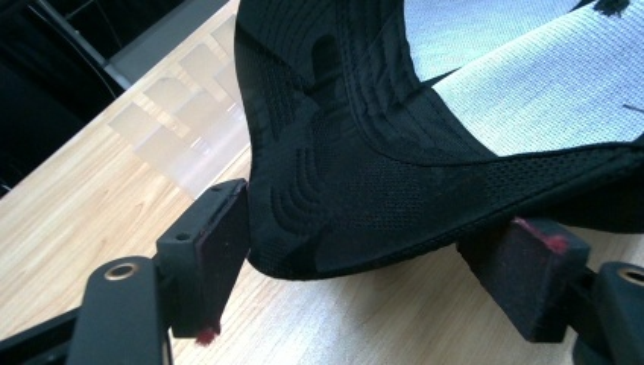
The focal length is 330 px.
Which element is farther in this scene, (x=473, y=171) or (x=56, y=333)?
(x=473, y=171)

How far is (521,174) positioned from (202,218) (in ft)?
0.261

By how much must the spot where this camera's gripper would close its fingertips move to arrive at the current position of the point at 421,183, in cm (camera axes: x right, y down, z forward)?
(1.8, -0.7, -2.1)

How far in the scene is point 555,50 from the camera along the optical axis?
3.83 inches

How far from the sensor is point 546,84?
0.099 metres

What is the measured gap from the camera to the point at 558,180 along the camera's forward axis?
3.06 inches

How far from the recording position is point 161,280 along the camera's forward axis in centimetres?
7.0

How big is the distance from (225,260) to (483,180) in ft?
0.231

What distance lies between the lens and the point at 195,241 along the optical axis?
7.1cm

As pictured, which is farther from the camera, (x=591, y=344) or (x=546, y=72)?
(x=546, y=72)

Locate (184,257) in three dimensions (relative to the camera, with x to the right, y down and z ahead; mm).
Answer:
(-30, 16, 71)

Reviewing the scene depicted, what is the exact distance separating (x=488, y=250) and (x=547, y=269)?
21 millimetres

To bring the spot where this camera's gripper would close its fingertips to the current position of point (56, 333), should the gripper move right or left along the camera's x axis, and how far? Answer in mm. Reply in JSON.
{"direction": "left", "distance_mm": 58}

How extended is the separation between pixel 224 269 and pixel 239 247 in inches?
0.47

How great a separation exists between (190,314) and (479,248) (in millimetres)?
81

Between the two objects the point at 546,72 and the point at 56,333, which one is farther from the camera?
the point at 546,72

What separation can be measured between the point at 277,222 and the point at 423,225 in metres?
0.055

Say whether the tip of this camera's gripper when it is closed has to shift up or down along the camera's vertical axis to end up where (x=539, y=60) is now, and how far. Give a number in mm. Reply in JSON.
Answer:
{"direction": "up", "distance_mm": 45}

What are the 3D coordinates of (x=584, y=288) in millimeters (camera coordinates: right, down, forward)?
(57, 23, 71)

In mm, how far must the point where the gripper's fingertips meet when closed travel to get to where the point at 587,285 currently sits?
66

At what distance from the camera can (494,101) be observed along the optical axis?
108 millimetres

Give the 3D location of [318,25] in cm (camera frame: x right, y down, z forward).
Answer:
(-0.2, -7.7, 16.0)

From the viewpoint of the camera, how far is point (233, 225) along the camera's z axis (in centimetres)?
9.1

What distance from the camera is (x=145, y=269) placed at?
0.066m

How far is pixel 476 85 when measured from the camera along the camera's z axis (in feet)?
0.368
